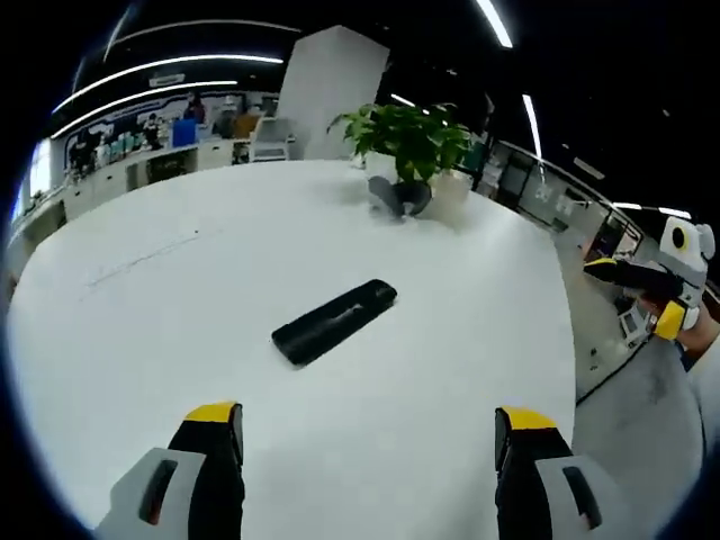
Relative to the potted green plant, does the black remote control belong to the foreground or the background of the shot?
the foreground
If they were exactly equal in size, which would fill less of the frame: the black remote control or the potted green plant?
the potted green plant
